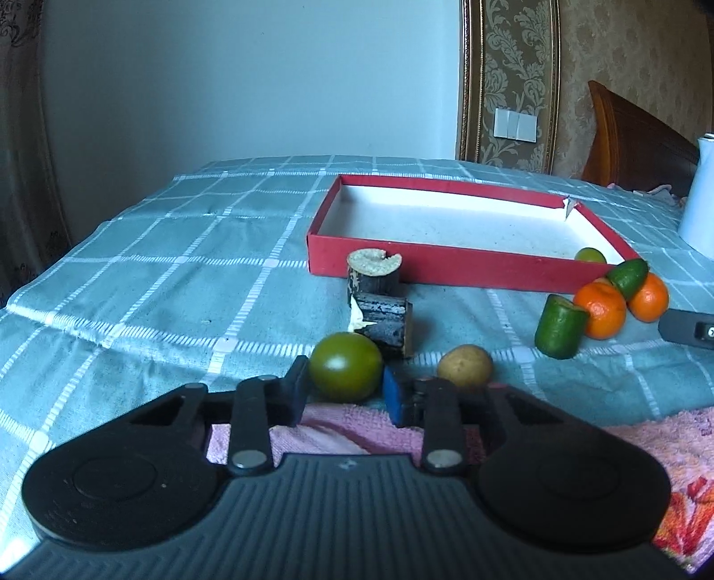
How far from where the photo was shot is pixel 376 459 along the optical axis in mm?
61

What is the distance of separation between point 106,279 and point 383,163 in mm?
553

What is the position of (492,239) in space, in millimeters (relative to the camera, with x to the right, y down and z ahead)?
(153, -48, 325)

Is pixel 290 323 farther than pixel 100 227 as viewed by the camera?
No

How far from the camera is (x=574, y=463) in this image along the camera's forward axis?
0.050 metres

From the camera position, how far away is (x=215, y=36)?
0.652m

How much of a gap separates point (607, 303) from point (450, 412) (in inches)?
7.23

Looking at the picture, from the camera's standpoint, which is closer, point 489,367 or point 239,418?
point 239,418

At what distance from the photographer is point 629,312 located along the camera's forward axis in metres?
0.212

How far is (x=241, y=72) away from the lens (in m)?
0.724

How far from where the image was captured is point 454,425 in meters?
0.073

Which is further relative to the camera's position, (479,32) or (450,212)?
(479,32)

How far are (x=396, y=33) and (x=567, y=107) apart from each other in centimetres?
70.1

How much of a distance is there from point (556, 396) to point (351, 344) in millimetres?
122

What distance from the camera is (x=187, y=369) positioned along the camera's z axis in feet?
0.571

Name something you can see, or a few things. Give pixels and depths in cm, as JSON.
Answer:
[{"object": "checked teal cloth", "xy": [156, 277], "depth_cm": 26.0}, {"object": "small tan fruit", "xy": [464, 366], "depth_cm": 15.0}, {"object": "red box lid", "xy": [446, 268], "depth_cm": 23.9}, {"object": "round green fruit", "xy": [346, 366], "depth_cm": 13.8}]

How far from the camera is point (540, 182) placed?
591 millimetres

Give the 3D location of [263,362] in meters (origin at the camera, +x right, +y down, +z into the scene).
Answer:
(-0.047, 0.044, 0.181)
